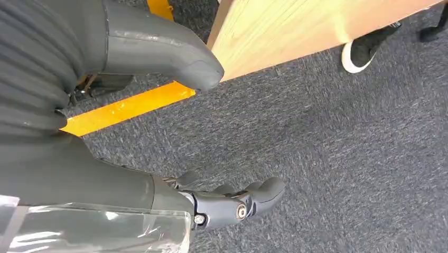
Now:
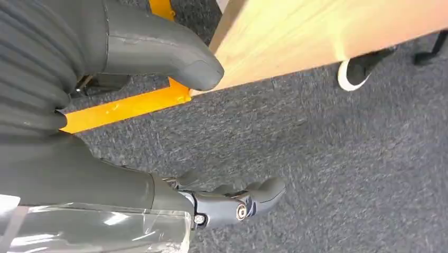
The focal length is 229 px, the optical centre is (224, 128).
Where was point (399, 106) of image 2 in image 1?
[406, 85]
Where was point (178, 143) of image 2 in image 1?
[185, 138]
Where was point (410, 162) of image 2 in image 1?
[422, 141]
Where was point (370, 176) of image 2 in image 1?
[382, 159]
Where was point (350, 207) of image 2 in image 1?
[363, 191]
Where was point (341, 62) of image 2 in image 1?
[344, 44]
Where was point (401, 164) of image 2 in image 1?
[413, 144]
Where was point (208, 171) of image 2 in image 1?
[218, 164]
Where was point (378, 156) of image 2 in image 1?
[389, 138]
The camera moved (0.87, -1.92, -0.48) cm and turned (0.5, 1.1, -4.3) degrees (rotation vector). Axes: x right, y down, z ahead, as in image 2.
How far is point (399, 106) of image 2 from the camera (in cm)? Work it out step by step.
In image 1: (406, 85)
Lens distortion: small
Corrected for the turn = (406, 85) rotated by (-0.5, -1.1, 4.3) degrees = (401, 101)
Shift in y = 101 - 106 = -5 px, too small to triangulate
Estimated depth ≈ 87.6 cm
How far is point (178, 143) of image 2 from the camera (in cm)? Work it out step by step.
In image 1: (185, 138)
Lens distortion: small
Corrected for the turn = (185, 138) rotated by (-0.5, -1.1, 4.3) degrees = (180, 137)
Shift in y = 137 - 143 = -6 px, too small to triangulate
Estimated depth ≈ 72.9 cm
